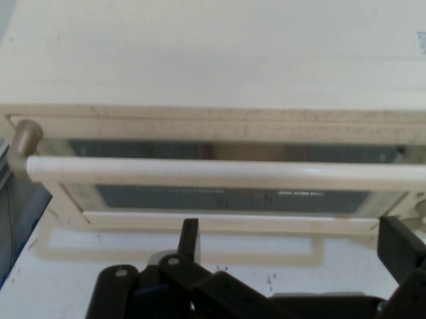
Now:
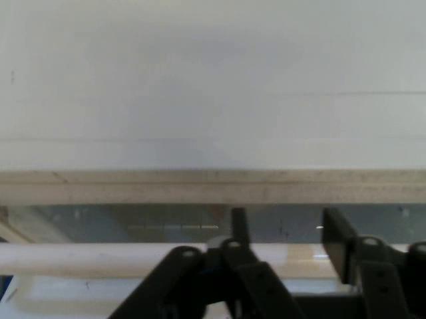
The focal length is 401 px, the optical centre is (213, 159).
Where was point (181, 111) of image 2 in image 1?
[184, 68]
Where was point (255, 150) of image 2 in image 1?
[238, 95]
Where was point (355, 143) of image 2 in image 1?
[311, 92]
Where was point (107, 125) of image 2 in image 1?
[129, 76]
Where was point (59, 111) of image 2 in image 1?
[94, 65]
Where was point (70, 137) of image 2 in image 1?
[102, 83]
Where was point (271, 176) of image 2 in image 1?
[249, 114]
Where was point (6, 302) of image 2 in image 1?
[28, 249]
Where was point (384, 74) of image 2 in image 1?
[336, 46]
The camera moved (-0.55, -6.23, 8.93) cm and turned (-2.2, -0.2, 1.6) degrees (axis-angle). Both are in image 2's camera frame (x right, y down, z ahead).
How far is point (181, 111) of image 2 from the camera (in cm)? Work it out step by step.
Match in image 1: (184, 68)
Lens distortion: small
Without the rotation = (184, 68) rotated by (2.2, 0.2, -1.6) degrees = (182, 53)
Shift in y = 53 − 111 = -58 px
Pixels from centre = 53 − 159 = -106 px
Depth = (focal length × move down − pixels from centre × move ahead) / shift = (401 × (-6.23) − (-106) × 8.93) / (-58) = (-2498.23 − (-946.58)) / (-58) = -1551.65 / (-58) = 26.8 cm
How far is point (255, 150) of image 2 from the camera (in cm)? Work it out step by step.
Match in image 1: (238, 95)
Lens distortion: small
Without the rotation = (238, 95) rotated by (2.2, 0.2, -1.6) degrees = (238, 78)
Shift in y = 78 − 150 = -72 px
Pixels from centre = 78 − 159 = -81 px
Depth = (focal length × move down − pixels from centre × move ahead) / shift = (401 × (-6.23) − (-81) × 8.93) / (-72) = (-2498.23 − (-723.33)) / (-72) = -1774.9 / (-72) = 24.7 cm
